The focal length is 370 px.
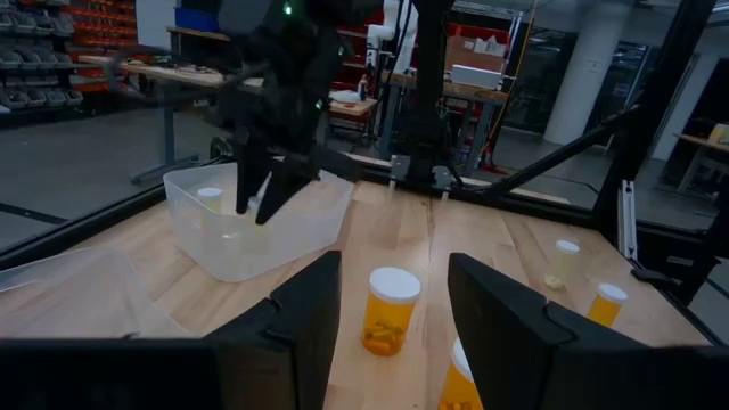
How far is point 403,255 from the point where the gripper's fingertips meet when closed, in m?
0.409

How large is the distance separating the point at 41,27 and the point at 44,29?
28 millimetres

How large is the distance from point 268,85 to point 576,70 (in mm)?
5167

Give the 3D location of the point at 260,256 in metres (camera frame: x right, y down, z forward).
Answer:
(-0.118, 0.053, 0.406)

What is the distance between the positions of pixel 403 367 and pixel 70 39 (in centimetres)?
461.0

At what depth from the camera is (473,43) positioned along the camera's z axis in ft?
7.181

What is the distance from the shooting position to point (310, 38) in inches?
13.34

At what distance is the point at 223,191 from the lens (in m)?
0.512

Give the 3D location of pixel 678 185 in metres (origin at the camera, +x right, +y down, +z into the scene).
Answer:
(3.665, -0.280, 4.296)

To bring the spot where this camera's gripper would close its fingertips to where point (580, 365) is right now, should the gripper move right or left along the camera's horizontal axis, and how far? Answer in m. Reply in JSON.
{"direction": "right", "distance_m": 0.020}

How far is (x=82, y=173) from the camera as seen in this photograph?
2.543 meters

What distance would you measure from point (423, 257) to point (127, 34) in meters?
4.608

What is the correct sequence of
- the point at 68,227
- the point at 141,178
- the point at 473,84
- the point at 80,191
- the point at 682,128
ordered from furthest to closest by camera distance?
the point at 682,128 → the point at 141,178 → the point at 80,191 → the point at 473,84 → the point at 68,227

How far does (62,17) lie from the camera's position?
11.056 ft

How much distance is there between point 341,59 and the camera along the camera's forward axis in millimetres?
379

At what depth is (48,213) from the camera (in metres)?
2.009

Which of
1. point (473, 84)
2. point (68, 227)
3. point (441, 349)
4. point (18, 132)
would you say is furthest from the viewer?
point (18, 132)

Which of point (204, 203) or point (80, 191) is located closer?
point (204, 203)

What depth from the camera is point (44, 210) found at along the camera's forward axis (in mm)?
2040

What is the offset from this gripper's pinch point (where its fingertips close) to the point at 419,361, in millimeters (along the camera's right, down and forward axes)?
(37, 120, 224)

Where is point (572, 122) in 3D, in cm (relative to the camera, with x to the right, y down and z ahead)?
(259.5, -109.4, 463.6)

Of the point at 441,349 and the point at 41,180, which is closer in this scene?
the point at 441,349

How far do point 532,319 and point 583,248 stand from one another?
683 millimetres

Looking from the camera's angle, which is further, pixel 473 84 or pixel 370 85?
pixel 370 85

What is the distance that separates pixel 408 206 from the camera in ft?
2.278

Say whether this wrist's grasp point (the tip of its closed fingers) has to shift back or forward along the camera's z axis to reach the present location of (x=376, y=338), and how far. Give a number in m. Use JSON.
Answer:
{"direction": "forward", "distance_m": 0.219}

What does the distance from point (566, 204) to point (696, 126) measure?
4883 millimetres
